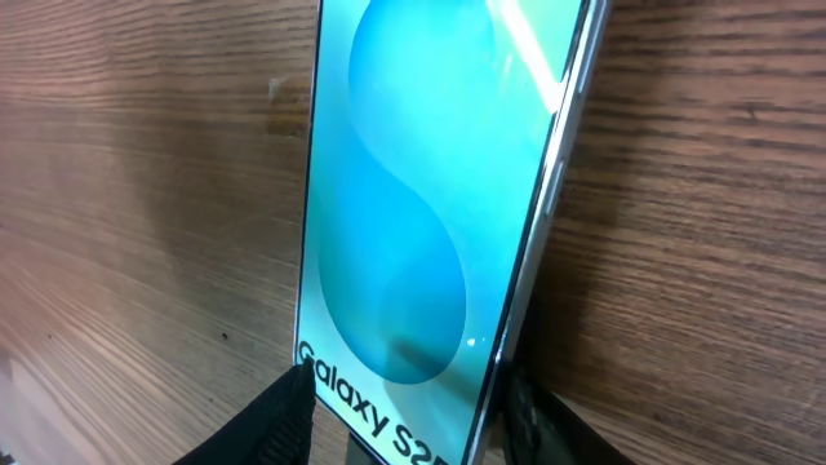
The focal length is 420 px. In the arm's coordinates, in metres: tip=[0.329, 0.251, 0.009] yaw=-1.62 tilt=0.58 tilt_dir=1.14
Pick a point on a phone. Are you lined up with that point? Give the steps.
Phone: pixel (452, 76)
Spot straight below the gripper: (412, 381)
Error right in the image ≈ 0.008 m
Error up in the image ≈ 0.065 m
Image right, in the arm's axes = (cos(yaw), sin(yaw)) = (cos(-1.62), sin(-1.62)) = (-0.049, -0.999)
Image up, in the arm's axes = (-sin(yaw), cos(yaw)) = (0.999, -0.049)
Move = error right × image right + error up × image up = 0.008 × (-0.049, -0.999) + 0.065 × (0.999, -0.049) = (0.065, -0.011) m
New position = tip + move = (0.329, 0.251) + (0.065, -0.011) = (0.394, 0.240) m
Length of the move = √(0.065² + (-0.011)²) = 0.066 m
Lined up (within 0.02 m)? 0.066 ≥ 0.02, so no
